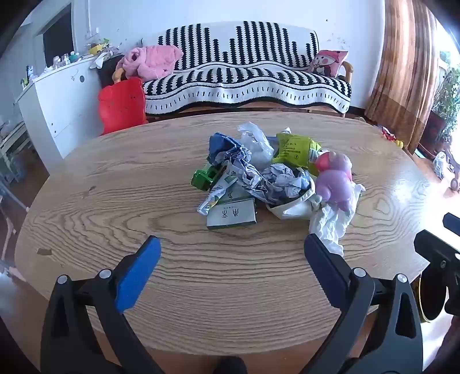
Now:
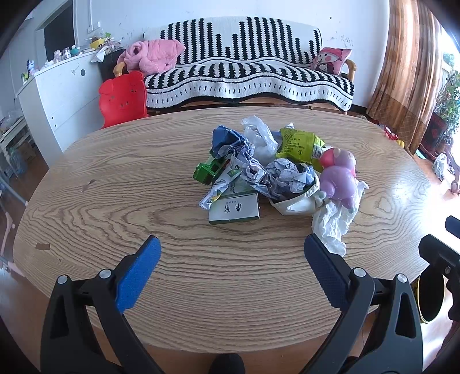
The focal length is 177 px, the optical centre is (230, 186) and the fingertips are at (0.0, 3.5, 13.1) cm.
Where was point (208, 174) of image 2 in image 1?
[205, 181]
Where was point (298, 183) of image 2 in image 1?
[293, 187]
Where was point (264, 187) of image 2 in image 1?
[261, 192]
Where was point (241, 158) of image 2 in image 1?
[237, 164]
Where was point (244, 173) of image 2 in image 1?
[240, 179]
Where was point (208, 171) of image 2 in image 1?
[205, 178]
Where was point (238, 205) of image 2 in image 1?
[235, 211]
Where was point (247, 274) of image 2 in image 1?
[245, 278]
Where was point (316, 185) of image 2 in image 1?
[311, 189]
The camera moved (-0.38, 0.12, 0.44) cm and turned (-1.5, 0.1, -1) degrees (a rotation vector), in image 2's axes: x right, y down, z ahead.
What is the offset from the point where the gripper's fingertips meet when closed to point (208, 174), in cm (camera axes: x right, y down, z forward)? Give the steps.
In image 1: (205, 181)
Lens distortion: small
Without the rotation = (205, 181) rotated by (1.5, -0.1, 1) degrees = (205, 176)
Disparity in x = 205 - 208 = -3 px, too small to triangulate
Estimated depth: about 20.4 cm
Right of the camera = (x - centre x) * depth / focal length = (208 - 230) * 20.4 / 177 = -2.5 cm
Down from the camera = (y - centre y) * depth / focal length = (174 - 186) * 20.4 / 177 = -1.4 cm
Offset = (right, down, depth) - fingertips = (-2.5, -1.4, 20.4) - (0.0, 3.5, 13.1) = (-2.5, -4.9, 7.3) cm
Would the fingertips close on that exact spot? no
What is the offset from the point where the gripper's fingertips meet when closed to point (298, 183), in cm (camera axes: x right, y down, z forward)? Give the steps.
In image 1: (293, 187)
Lens distortion: small
Without the rotation = (293, 187) rotated by (1.5, -0.1, 1) degrees = (293, 183)
Disparity in x = 293 - 298 = -5 px, too small to triangulate
Estimated depth: about 17.2 cm
Right of the camera: about 7.0 cm
Down from the camera: about -0.4 cm
Offset = (right, down, depth) - fingertips = (7.0, -0.4, 17.2) - (0.0, 3.5, 13.1) = (7.0, -3.9, 4.1) cm
Would the fingertips close on that exact spot? no
